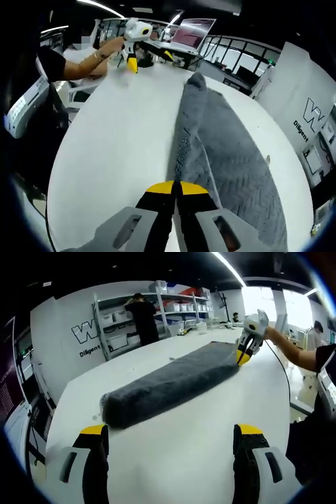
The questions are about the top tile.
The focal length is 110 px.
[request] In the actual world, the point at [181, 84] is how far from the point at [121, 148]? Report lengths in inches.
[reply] 13.0 inches
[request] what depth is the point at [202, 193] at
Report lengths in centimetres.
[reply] 7.9 centimetres
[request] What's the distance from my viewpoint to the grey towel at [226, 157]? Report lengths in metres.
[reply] 0.186 metres
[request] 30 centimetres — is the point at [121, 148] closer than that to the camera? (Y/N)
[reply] Y
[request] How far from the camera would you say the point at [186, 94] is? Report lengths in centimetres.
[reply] 31.9 centimetres
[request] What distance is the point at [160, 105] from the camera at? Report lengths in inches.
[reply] 9.7 inches
